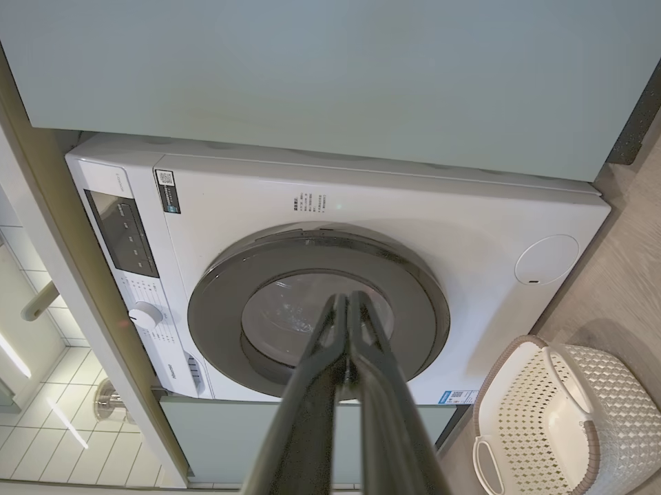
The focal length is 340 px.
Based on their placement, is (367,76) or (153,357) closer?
(367,76)

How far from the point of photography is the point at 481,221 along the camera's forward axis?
0.525 meters

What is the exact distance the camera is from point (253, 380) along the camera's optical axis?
72.5cm

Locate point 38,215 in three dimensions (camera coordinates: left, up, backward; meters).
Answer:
(0.420, 0.046, -0.491)

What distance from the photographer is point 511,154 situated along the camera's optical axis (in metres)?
0.464

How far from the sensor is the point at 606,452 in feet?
1.183

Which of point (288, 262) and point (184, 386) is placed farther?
point (184, 386)

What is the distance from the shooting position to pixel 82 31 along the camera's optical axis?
374 millimetres

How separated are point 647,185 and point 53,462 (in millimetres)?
1934

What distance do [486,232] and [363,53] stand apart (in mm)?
330

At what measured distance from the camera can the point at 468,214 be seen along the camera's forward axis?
516 millimetres

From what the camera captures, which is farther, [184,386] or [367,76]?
[184,386]

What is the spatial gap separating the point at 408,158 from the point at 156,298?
490 millimetres

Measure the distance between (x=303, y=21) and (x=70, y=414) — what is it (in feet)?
5.590

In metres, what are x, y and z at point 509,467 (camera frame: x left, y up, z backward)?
(-0.324, -0.401, -0.590)

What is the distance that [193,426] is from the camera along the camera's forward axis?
0.886 m

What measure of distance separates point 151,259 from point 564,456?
807 mm

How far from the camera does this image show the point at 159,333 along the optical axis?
66.3cm

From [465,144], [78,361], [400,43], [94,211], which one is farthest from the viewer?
[78,361]

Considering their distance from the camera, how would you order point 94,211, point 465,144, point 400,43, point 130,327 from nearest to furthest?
point 400,43, point 465,144, point 94,211, point 130,327

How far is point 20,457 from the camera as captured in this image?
128.1 centimetres

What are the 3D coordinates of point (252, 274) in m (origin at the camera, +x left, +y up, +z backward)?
(0.124, -0.043, -0.544)

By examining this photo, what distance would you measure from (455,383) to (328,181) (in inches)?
24.90
